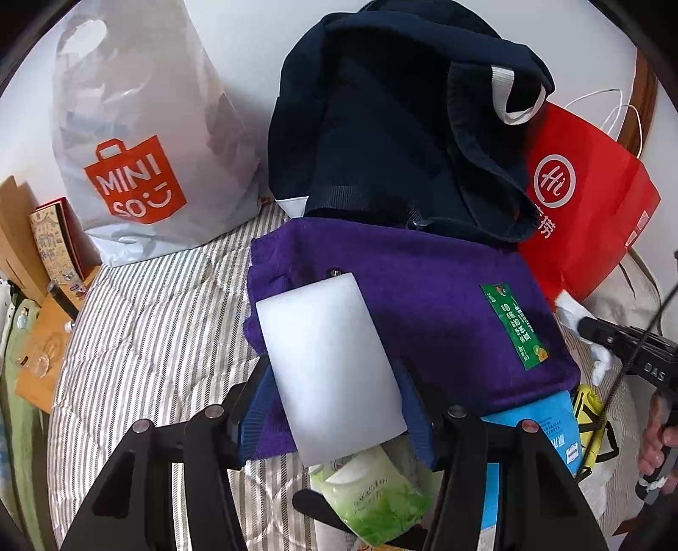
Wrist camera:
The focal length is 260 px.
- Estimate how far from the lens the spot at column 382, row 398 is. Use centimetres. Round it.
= 10
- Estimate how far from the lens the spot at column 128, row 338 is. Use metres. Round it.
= 0.20
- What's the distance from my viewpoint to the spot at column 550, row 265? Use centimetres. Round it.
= 27
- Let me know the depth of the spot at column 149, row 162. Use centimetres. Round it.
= 15
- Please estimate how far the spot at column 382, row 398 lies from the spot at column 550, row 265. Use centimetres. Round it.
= 34
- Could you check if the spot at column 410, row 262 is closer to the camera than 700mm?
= yes
